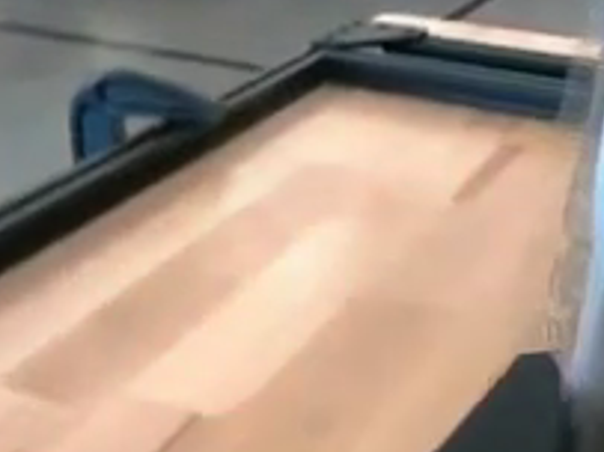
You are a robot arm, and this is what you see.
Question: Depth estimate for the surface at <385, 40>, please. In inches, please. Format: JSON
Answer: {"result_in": 28.0}

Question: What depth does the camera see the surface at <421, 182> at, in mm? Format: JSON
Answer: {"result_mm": 555}

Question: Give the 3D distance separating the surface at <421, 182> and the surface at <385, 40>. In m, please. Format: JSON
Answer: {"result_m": 0.193}

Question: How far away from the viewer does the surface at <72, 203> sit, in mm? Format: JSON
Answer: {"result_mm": 518}

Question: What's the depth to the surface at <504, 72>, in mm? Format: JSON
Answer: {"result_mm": 645}

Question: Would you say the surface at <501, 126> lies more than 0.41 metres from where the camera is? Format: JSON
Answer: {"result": true}

